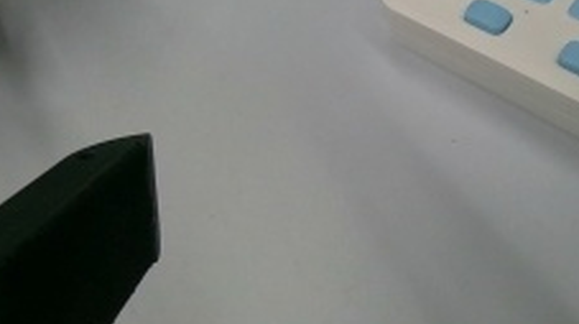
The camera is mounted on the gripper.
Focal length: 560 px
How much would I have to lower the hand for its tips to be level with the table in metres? 0.111
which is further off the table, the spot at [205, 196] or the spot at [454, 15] spot at [454, 15]
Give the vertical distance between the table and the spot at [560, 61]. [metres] 0.029
